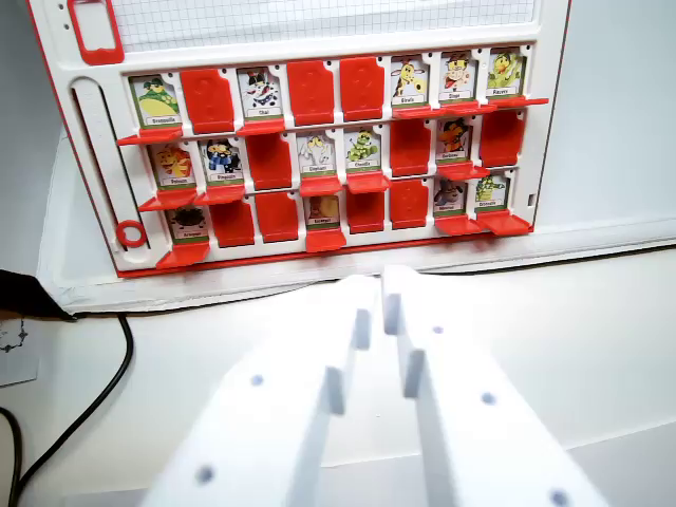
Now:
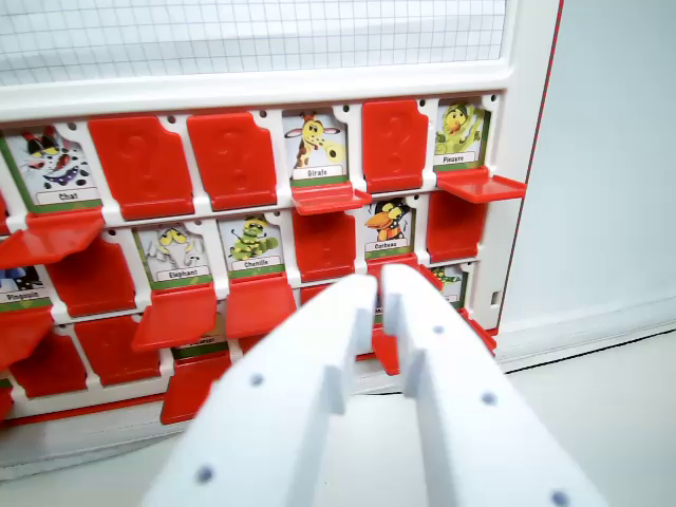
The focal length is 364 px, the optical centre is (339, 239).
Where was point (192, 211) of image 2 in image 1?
[332, 121]
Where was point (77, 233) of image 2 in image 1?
[276, 127]
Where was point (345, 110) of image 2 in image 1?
[429, 56]
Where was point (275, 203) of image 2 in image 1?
[381, 117]
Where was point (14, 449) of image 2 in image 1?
[203, 284]
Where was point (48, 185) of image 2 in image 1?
[254, 104]
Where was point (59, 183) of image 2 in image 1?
[261, 103]
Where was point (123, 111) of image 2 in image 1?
[305, 56]
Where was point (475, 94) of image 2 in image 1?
[515, 45]
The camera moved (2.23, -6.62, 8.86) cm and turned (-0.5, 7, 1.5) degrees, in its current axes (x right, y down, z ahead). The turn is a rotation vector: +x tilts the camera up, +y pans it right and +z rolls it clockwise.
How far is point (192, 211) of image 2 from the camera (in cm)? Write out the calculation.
Match in image 1: (332, 121)
Lens distortion: small
With the camera's turn undone = (332, 121) rotated by (0.5, -7, -1.5) degrees = (284, 117)
Shift in y = 117 − 211 = -94 px
Pixels from centre = 117 − 239 = -122 px
Depth = (focal length × move down − pixels from centre × move ahead) ÷ shift = (364 × (-6.62) − (-122) × 8.86) ÷ (-94) = (-2409.68 − (-1080.92)) ÷ (-94) = -1328.76 ÷ (-94) = 14.1 cm
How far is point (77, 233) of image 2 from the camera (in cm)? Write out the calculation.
Match in image 1: (276, 127)
Lens distortion: small
With the camera's turn undone = (276, 127) rotated by (0.5, -7, -1.5) degrees = (226, 122)
Shift in x = 226 − 77 = 149 px
Pixels from centre = 226 − 339 = -113 px
Depth = (focal length × move right − pixels from centre × move ahead) ÷ shift = (364 × 2.23 − (-113) × 8.86) ÷ 149 = (811.72 − (-1001.18)) ÷ 149 = 1812.9 ÷ 149 = 12.2 cm
